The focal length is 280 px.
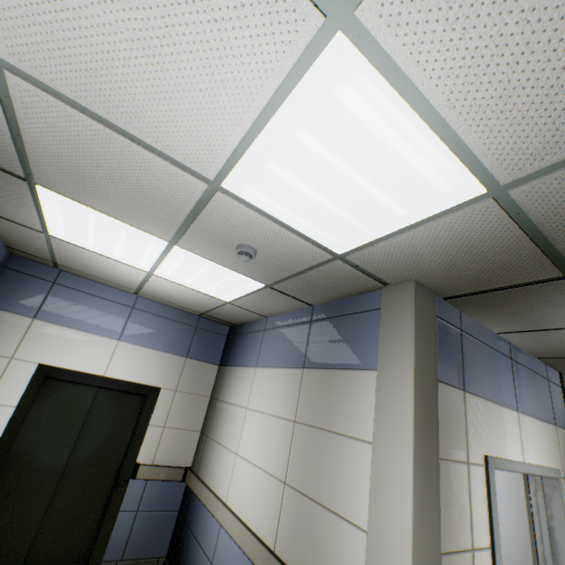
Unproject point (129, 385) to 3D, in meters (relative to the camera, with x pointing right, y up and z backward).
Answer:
(-2.14, -1.43, -3.94)

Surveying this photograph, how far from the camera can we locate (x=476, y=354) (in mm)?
2510

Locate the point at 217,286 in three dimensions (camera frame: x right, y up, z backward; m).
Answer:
(-0.73, -0.04, -3.19)

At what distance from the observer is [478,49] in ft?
2.75

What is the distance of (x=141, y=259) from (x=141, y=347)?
1837 mm

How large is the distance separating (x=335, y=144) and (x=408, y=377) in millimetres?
1548

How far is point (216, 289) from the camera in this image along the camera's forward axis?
3.27 metres

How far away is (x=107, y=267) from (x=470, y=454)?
13.0 ft

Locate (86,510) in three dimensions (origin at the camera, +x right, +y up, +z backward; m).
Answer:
(-2.44, -2.84, -3.51)

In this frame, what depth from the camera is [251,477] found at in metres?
2.93

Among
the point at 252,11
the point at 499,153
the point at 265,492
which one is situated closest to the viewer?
the point at 252,11

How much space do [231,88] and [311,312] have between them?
2.38 metres

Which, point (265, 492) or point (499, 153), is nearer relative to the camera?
point (499, 153)

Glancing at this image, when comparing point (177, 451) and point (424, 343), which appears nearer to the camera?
point (424, 343)

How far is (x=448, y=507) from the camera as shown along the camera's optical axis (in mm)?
1832

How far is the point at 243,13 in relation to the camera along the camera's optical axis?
2.85 ft

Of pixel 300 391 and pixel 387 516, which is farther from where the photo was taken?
pixel 300 391

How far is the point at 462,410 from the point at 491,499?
62cm

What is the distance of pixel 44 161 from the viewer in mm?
1733

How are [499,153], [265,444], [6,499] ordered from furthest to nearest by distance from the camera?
[6,499]
[265,444]
[499,153]

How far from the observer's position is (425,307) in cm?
216

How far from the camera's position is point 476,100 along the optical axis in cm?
96

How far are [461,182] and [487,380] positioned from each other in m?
2.09
